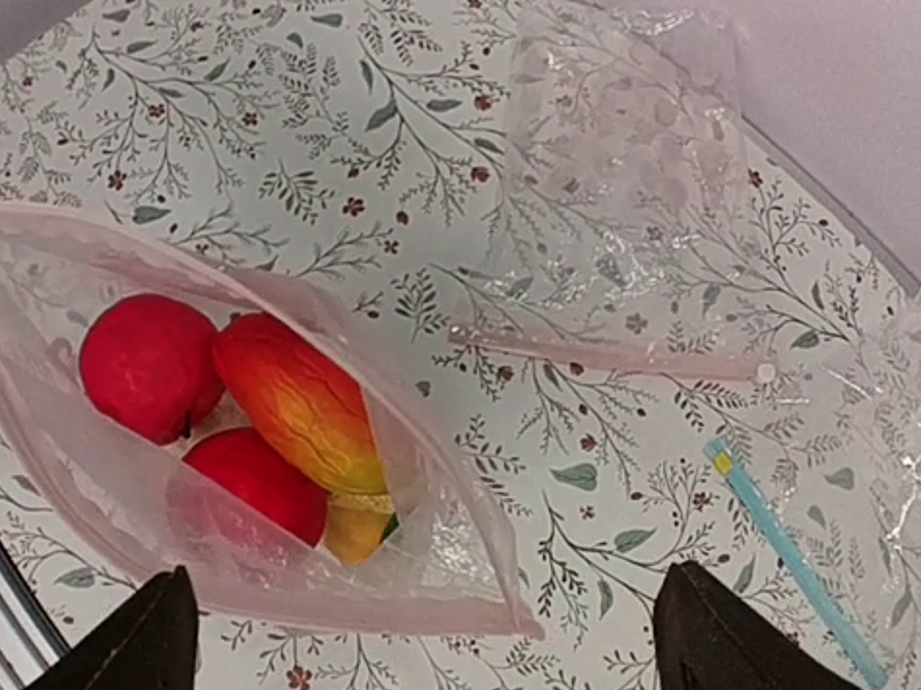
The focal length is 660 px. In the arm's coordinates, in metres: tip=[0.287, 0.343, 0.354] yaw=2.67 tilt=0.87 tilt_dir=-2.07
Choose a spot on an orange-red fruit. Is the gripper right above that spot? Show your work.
Orange-red fruit: at (146, 357)
Spot straight below the gripper: (406, 567)
Error right in the picture ≈ -0.123 m
Error up in the picture ≈ 0.096 m
Picture right, in the arm's axes = (cos(yaw), sin(yaw)) = (cos(2.67), sin(2.67)) = (-0.891, 0.454)
Picture up, in the arm's axes = (-sin(yaw), cos(yaw)) = (-0.454, -0.891)
Move = error right · picture right + error up · picture up = -0.123 · (-0.891, 0.454) + 0.096 · (-0.454, -0.891) = (0.066, -0.141) m
Goal = tip + move = (0.287, 0.343) + (0.066, -0.141) = (0.353, 0.202) m
Length of the move = √(0.066² + (-0.141)²) = 0.156 m
Lined up (within 0.02 m)? 0.156 ≥ 0.02, so no
